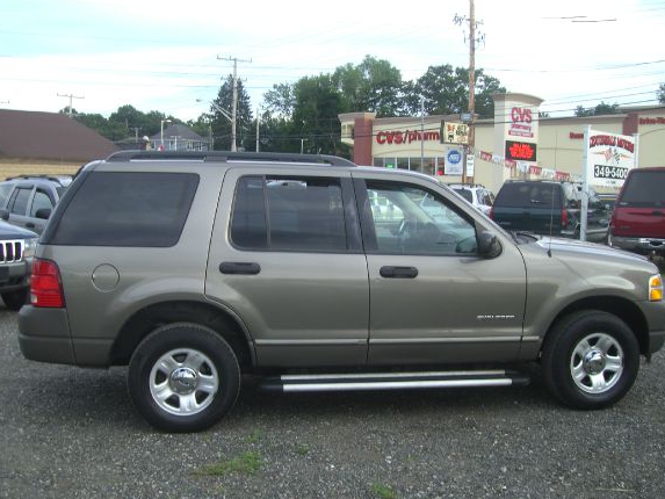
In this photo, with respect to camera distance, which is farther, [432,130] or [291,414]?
[432,130]

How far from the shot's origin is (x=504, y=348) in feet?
17.5

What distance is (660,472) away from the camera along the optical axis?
4.42 meters

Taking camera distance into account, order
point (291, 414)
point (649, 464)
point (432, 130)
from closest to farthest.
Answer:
point (649, 464), point (291, 414), point (432, 130)

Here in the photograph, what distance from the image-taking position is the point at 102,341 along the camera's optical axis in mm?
4913

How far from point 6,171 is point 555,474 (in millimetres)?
41176

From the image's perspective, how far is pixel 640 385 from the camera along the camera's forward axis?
622 centimetres

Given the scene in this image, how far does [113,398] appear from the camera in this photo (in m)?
5.81

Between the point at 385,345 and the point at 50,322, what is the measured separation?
229 centimetres

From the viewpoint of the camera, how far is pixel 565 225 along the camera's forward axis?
16.3 m

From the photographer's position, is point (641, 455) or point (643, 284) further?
point (643, 284)

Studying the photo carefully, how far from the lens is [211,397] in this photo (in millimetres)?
4980

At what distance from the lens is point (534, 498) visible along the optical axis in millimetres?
4063

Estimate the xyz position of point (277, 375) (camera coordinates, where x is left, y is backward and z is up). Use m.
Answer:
(0.40, -5.38, -0.93)

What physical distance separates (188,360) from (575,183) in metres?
15.8

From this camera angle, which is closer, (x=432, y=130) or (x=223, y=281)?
(x=223, y=281)

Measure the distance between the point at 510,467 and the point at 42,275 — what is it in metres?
3.28

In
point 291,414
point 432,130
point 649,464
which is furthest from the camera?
point 432,130

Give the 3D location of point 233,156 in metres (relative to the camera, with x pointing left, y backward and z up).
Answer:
(0.74, -5.45, 0.70)

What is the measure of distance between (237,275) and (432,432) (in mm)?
1745

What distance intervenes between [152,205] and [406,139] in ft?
150

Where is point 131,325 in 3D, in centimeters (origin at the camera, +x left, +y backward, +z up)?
(138, -502, -52)

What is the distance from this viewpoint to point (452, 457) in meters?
4.62
